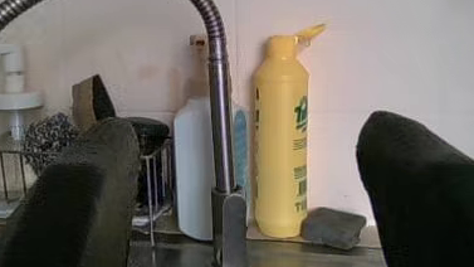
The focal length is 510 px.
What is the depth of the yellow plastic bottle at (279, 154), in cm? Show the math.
Physical span ≈ 18.5 cm
Edge pixels: (271, 235), (291, 35)
Span in pixels = √((291 − 271)² + (235 − 35)²) = 201 px
Distance = focal length × physical span ÷ span in pixels = 510 × 18.5 ÷ 201 = 46.9 cm
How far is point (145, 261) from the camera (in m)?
0.45
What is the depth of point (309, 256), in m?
0.45
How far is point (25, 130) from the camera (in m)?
0.53
